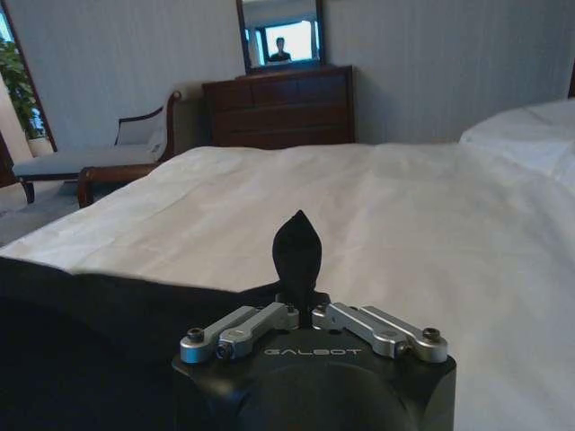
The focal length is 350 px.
Operator: the spot at column 174, row 13 further than 2 metres from cam
Return a boolean.
Robot: true
Operator: Tell me the distance between the camera and the spot at column 255, row 230. Use m. Leave out the unit.
Robot: 0.59
Operator: I'm trying to figure out if the spot at column 83, row 58 or the spot at column 238, row 16 is closer to the camera. Which?
Robot: spot at column 238, row 16
Operator: The spot at column 218, row 66 is how far from the camera, in m? Leave out the unit.
Robot: 3.11
Operator: Out of the spot at column 421, row 62 and the spot at column 145, row 82, which one is the farther away?
Robot: spot at column 145, row 82
Operator: Estimate the true distance between the spot at column 83, row 58 and the spot at column 174, row 13. Use m. Leave out the unit.
Robot: 1.09
Operator: Could you tell me how far apart the spot at column 145, row 82 and the spot at column 218, row 66 really are, in m? Leave out the unit.
Robot: 0.78
